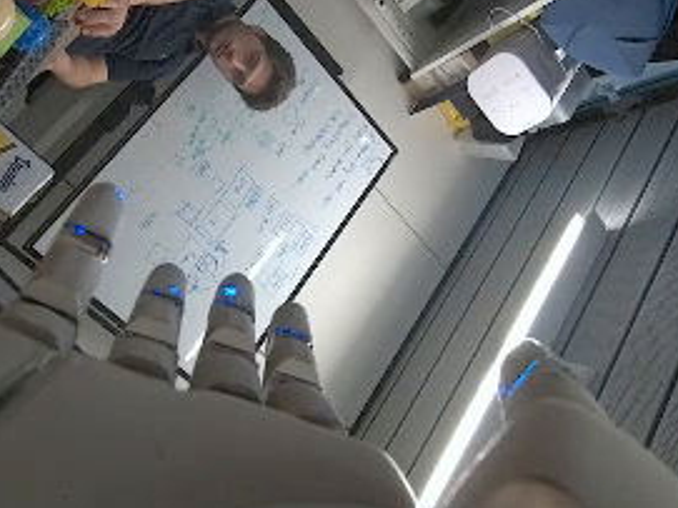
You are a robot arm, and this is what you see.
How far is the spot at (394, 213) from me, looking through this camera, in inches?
Approximately 97.8 inches.
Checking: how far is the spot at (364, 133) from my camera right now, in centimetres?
Roughly 217.3 centimetres.
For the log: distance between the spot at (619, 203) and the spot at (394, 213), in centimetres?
That's roughly 90.4 centimetres.
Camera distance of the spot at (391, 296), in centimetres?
The spot at (391, 296) sits about 248.1 centimetres away.
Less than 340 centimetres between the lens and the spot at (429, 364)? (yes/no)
Yes
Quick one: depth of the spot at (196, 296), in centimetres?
Around 188.6 centimetres.
